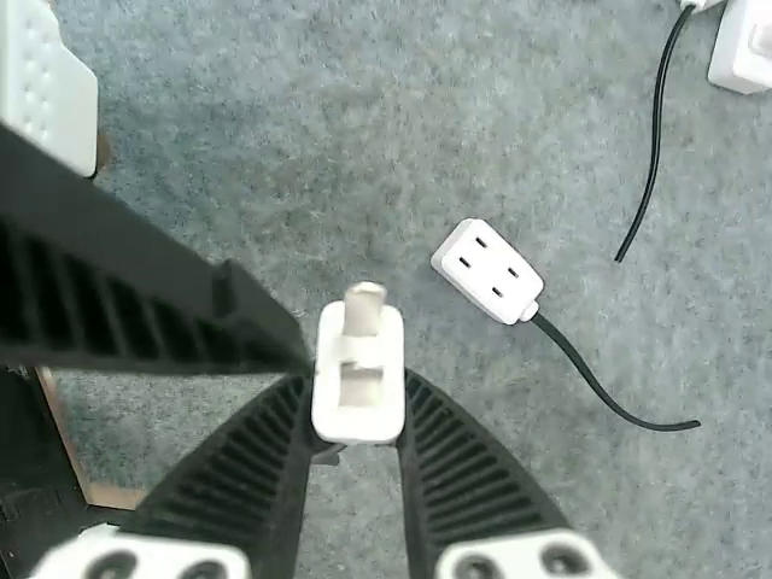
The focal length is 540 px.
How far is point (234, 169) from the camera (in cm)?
24.5
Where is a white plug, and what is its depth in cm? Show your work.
Pixel: (475, 259)
Edges: (449, 236), (536, 311)
Span in the image = √((536 - 449)² + (311 - 236)²) = 115 px
True span ≈ 5.9 cm
Depth = focal length · true span / span in the image = 540 · 5.9 / 115 = 27.7 cm
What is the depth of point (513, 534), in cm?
7.7
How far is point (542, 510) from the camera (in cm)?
8.1
